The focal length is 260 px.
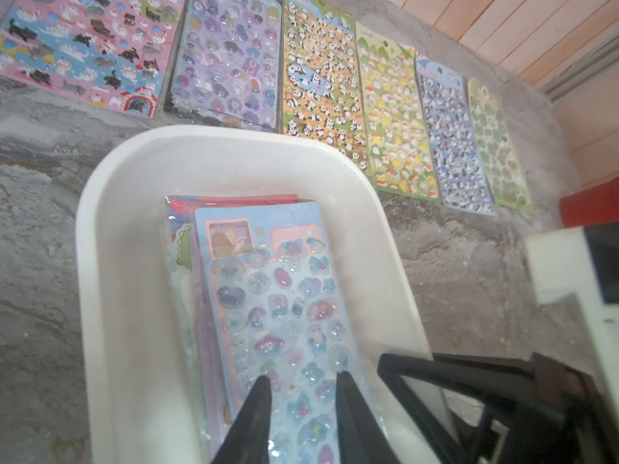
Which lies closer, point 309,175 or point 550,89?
point 309,175

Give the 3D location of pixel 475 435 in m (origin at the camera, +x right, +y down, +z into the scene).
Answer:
(0.081, 0.093, 0.126)

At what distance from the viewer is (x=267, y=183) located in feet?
0.583

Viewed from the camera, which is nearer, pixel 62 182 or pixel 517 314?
pixel 62 182

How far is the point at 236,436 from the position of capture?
0.064 meters

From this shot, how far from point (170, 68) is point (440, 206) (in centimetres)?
29.7

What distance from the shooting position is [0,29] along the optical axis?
0.171 m

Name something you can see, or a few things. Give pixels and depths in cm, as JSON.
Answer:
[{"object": "blue top sheet", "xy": [281, 305], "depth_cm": 16.1}]

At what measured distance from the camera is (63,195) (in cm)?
15.8

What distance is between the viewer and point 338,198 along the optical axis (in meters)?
0.192

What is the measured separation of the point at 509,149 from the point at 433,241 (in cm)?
25.6

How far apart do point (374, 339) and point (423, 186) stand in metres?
0.189

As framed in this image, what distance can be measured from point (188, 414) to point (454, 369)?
0.491 feet

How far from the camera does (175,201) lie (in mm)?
154

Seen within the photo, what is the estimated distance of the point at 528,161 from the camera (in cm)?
43.1

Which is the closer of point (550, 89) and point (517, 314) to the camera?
point (517, 314)

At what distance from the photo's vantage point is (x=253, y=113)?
234mm

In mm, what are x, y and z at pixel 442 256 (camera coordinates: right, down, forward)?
(142, 25, 281)
